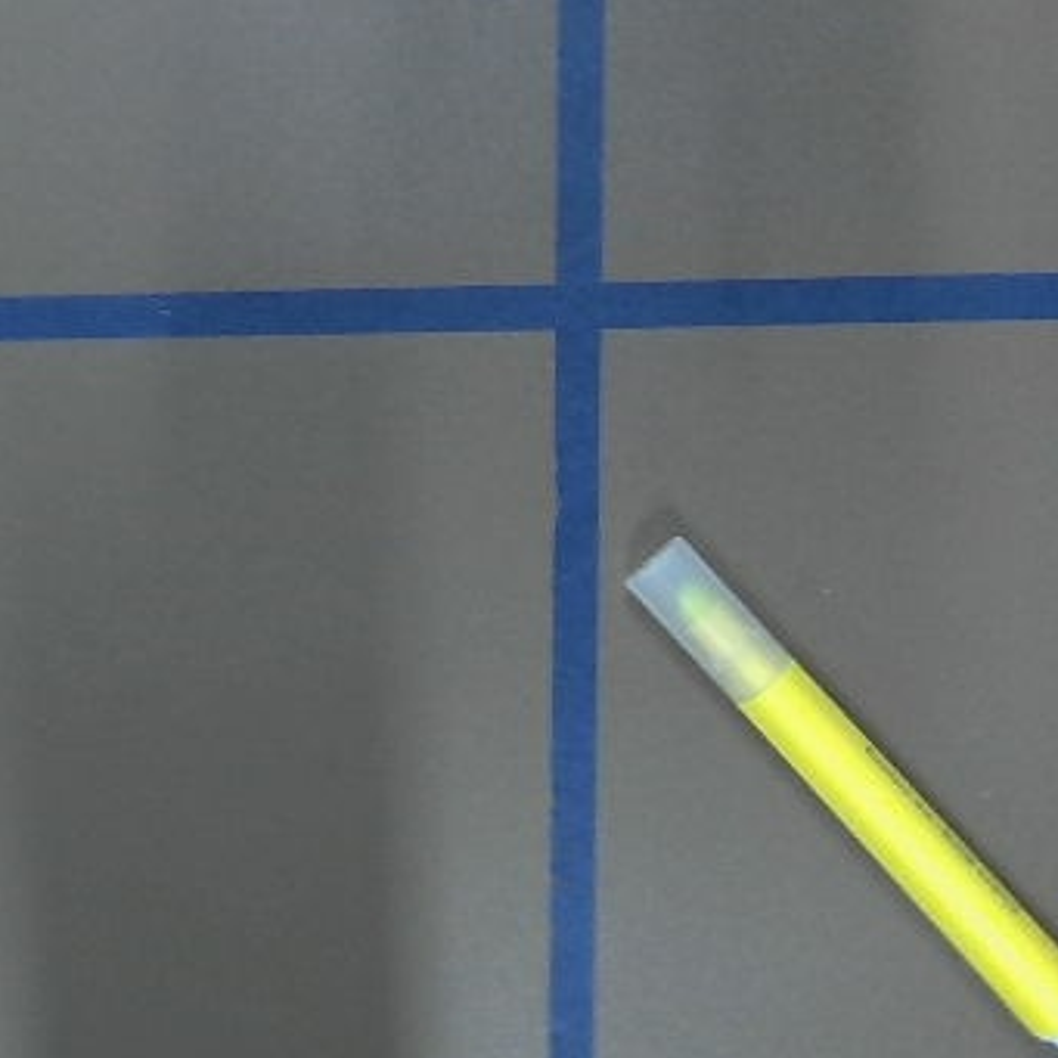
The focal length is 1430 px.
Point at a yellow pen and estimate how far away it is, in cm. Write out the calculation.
Pixel: (1034, 975)
Endpoints: (844, 823), (899, 773)
Span in pixels = √((899 − 844)² + (823 − 773)²) = 74 px
Actual span ≈ 1.6 cm
Depth = focal length × actual span / span in pixels = 1430 × 1.6 / 74 = 30.9 cm
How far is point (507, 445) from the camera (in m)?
0.316
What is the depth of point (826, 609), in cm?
31.0
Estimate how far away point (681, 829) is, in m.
0.314
